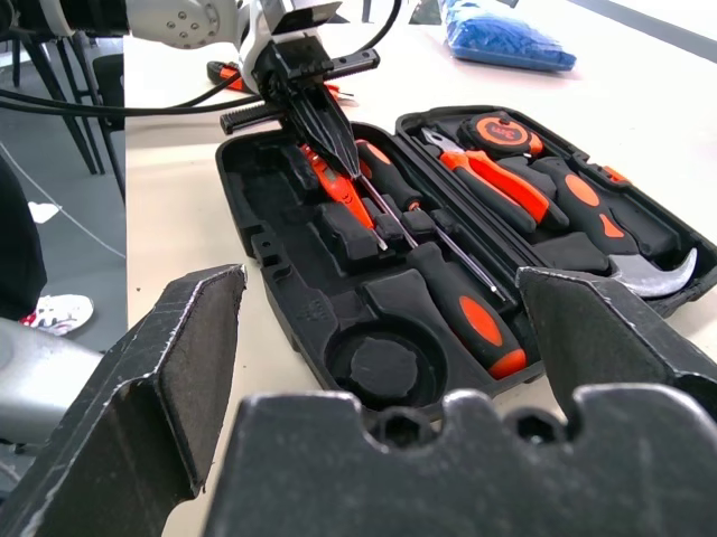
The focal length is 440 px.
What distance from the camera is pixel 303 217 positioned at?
0.305 meters

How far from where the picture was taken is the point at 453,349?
0.721 feet

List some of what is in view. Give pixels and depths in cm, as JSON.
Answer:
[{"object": "screwdrivers", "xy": [448, 286], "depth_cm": 24.8}]

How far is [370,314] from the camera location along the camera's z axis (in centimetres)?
23.7

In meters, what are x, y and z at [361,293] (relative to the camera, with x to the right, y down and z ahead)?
(0.005, 0.015, 0.247)

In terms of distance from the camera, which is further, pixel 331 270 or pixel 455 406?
pixel 331 270

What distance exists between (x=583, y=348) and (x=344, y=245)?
0.660 ft

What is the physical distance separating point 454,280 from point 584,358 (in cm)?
17.9

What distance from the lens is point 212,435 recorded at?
0.074 m

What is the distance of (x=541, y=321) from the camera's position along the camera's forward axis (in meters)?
0.091

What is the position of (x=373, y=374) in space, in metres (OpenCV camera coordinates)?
(0.010, 0.052, 0.212)

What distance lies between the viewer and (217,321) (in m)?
0.082

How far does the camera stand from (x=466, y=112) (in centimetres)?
41.4

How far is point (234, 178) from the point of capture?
12.23 inches

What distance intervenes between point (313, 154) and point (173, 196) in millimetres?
105

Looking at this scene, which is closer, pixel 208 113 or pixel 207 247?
pixel 207 247

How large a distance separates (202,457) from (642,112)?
665mm

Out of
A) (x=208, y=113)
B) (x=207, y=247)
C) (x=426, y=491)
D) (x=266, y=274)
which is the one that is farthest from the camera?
(x=208, y=113)
